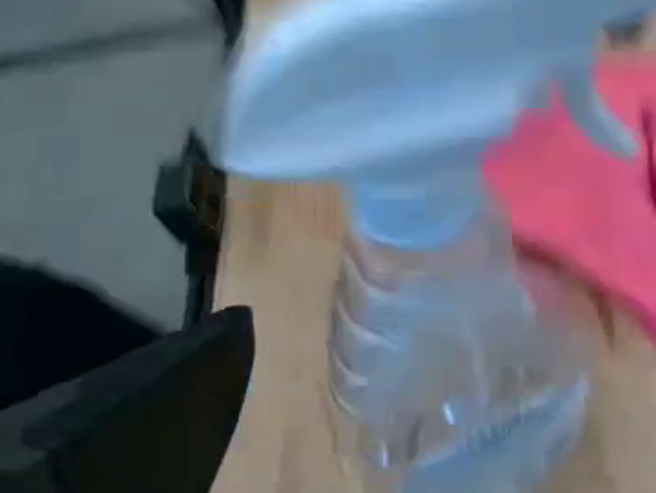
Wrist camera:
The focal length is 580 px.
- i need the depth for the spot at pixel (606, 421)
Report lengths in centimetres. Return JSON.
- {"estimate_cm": 29.8}
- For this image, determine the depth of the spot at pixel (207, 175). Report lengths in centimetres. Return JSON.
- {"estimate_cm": 44.4}
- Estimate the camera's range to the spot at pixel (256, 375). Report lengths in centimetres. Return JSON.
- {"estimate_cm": 39.5}
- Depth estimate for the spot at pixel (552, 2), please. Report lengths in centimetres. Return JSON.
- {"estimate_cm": 10.7}
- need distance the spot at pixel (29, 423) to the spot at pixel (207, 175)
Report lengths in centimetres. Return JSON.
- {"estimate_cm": 38.7}
